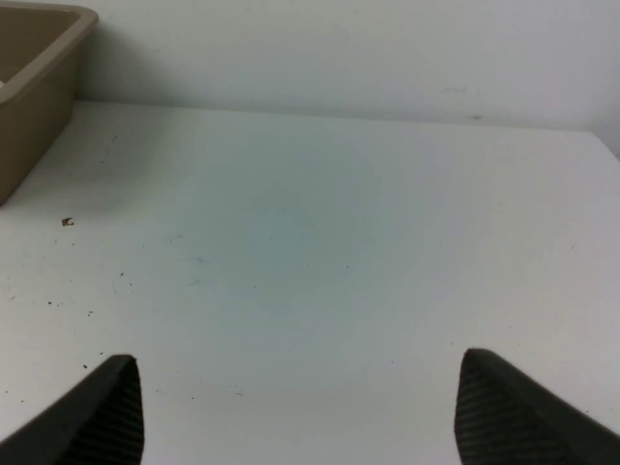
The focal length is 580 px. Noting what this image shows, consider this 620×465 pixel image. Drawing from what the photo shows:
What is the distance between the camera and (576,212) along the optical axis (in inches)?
18.40

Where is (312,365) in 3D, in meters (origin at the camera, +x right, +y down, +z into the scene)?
(0.002, 0.073, 0.319)

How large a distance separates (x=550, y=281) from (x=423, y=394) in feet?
0.47

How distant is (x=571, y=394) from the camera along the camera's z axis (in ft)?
1.04

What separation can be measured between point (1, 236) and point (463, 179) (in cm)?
35.8

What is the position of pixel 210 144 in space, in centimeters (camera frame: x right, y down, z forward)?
(-8.9, -7.9, 52.3)

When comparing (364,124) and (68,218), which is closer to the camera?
(68,218)

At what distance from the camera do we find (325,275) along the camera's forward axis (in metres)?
0.38

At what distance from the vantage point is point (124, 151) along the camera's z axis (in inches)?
19.73

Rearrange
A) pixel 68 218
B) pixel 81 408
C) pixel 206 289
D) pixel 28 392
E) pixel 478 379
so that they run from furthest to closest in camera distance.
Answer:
pixel 68 218 → pixel 206 289 → pixel 28 392 → pixel 478 379 → pixel 81 408

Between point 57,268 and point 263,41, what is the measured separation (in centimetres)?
29.5

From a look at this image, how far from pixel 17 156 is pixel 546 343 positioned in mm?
382

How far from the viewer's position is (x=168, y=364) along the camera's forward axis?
12.24 inches

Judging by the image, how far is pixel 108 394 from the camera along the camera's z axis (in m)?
0.09

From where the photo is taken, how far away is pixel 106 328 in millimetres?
329

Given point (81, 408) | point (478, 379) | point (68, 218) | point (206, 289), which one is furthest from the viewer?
point (68, 218)

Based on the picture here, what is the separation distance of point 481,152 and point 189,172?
26.3cm

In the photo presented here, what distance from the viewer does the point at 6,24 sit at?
51.2cm

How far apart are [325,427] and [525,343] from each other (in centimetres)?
13.5

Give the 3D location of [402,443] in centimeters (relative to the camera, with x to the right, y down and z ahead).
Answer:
(4.4, 10.1, 28.3)

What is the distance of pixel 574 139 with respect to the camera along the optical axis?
0.58m

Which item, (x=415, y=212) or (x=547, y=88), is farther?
(x=547, y=88)

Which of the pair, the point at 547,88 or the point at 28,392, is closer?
the point at 28,392
